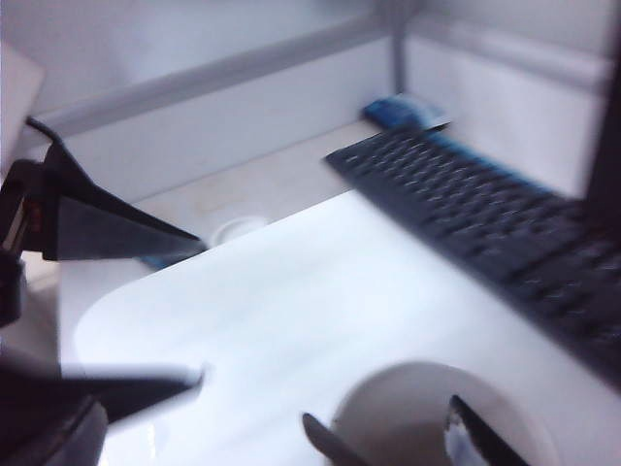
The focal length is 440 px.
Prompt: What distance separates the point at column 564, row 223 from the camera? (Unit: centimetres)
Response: It's about 37.9 centimetres away.

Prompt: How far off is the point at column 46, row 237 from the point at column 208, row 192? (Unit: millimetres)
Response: I get 419 millimetres.

